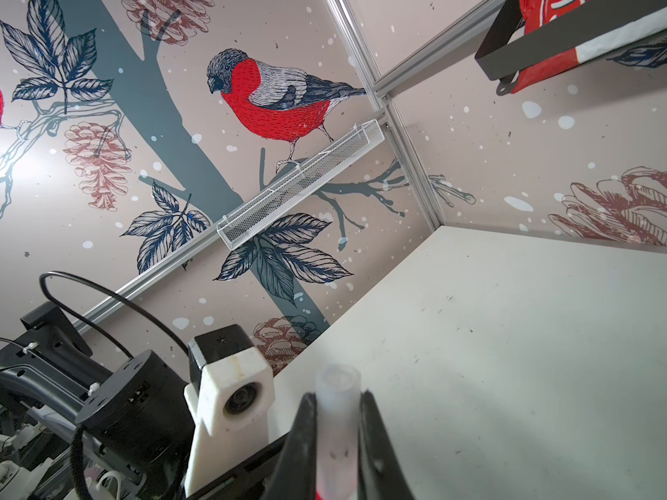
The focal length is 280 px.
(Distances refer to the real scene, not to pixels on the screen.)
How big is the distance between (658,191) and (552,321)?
0.802 feet

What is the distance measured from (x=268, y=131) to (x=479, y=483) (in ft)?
2.401

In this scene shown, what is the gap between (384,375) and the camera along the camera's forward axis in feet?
1.753

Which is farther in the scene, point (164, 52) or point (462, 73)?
point (164, 52)

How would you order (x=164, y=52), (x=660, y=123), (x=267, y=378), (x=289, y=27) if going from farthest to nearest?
1. (x=289, y=27)
2. (x=164, y=52)
3. (x=660, y=123)
4. (x=267, y=378)

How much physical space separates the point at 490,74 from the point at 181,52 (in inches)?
24.60

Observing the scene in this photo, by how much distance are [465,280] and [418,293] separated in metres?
0.109

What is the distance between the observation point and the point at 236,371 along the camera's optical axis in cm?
14.6

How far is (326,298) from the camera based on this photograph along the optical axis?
2.698 feet

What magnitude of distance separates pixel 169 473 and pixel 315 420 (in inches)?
7.88

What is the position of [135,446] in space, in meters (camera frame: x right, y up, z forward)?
(-0.137, -0.127, 0.199)

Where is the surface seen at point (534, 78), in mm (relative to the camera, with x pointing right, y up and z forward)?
(239, 192, 326)

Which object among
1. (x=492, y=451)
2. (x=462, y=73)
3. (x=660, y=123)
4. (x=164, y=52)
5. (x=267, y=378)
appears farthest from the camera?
(x=164, y=52)

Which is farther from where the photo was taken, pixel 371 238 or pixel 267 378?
pixel 371 238

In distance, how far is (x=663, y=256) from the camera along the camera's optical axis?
0.413 metres

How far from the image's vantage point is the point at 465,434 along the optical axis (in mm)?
381

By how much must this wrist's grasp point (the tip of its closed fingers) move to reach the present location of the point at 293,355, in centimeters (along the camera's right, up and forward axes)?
(-11.5, -23.2, 71.4)

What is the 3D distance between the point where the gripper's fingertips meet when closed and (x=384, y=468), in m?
0.033

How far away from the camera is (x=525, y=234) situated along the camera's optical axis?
2.174 ft

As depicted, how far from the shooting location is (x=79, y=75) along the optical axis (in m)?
0.562

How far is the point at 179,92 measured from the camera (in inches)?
24.61

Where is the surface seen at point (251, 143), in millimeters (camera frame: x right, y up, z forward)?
(-203, 247, 693)

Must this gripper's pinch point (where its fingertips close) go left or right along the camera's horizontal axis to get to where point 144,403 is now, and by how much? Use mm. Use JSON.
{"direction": "left", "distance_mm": 133}

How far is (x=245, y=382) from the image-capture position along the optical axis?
0.468ft

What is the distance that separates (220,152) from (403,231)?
558 millimetres

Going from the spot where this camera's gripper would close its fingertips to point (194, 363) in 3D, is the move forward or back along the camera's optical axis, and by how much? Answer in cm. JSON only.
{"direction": "forward", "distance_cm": 6.3}

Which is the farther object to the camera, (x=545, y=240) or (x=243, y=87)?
(x=243, y=87)
